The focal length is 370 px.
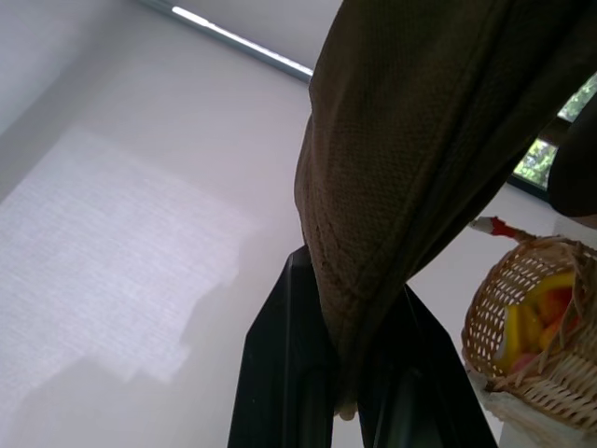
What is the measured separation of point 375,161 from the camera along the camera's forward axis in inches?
2.46

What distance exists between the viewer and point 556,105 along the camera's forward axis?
0.202 feet

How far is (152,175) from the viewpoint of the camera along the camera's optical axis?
27.44 inches

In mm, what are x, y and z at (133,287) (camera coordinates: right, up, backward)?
(-274, -101, -614)

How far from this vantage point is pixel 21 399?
20.72 inches

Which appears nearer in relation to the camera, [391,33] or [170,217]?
[391,33]

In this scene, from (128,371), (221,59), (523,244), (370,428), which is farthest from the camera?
(221,59)

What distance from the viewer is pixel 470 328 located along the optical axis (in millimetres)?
459

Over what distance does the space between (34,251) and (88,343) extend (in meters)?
0.178

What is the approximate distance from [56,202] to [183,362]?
362 mm

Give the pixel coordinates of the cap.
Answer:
(438, 140)

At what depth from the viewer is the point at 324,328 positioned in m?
0.063

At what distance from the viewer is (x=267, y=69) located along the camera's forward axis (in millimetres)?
830

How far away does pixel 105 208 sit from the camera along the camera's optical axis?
65.2 centimetres

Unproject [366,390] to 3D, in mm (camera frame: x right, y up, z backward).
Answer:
(12, -30, -67)

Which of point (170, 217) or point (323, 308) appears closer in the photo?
point (323, 308)

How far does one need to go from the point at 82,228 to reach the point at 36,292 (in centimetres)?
12.2

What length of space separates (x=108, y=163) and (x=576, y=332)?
740mm
